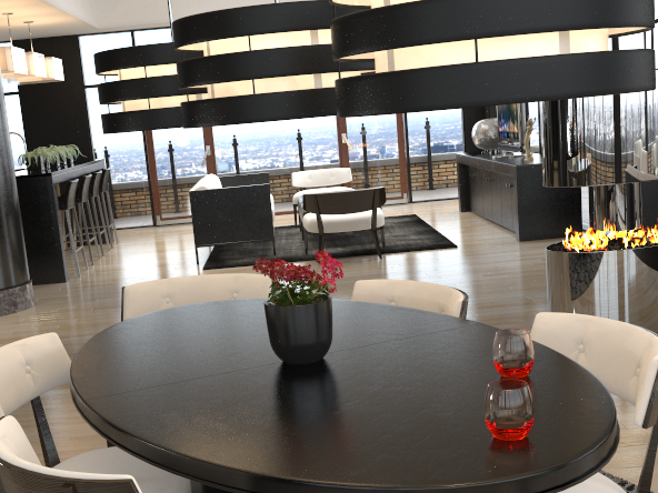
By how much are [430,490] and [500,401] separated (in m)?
0.27

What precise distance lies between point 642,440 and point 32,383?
2.44 metres

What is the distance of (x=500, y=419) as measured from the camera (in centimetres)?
189

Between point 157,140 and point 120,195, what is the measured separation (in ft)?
3.16

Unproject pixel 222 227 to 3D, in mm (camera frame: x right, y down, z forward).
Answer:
(-1072, -194, 9893)

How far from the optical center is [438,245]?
9.72 meters

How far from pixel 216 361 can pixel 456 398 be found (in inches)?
31.1

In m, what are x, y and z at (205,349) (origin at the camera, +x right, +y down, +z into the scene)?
(-0.37, 0.30, 2.88)

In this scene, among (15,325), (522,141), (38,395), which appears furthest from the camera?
(522,141)

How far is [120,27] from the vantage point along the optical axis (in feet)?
43.1

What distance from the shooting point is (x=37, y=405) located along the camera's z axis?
308 cm

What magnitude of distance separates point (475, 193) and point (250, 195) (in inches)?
131

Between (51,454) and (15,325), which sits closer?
(51,454)

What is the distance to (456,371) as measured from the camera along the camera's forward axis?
7.97 ft

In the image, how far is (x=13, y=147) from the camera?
13780 millimetres

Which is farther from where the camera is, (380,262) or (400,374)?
(380,262)

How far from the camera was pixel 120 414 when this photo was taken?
7.48ft

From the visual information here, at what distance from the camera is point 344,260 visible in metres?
9.41

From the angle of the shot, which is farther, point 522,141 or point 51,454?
point 522,141

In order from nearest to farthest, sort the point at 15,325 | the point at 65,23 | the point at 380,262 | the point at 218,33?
the point at 218,33 < the point at 15,325 < the point at 380,262 < the point at 65,23

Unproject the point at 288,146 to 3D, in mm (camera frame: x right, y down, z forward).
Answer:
(-655, -1605, 15835)

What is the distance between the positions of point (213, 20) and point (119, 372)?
1006 mm

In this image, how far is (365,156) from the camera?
14.0 m
